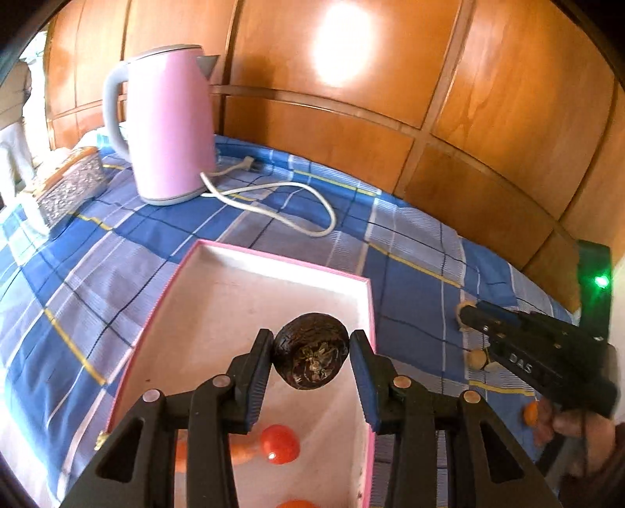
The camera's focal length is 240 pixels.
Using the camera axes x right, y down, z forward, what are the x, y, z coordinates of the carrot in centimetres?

(-4.9, 12.4, 12.6)

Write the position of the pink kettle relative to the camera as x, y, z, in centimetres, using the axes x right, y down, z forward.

(-18.8, -19.5, 23.3)

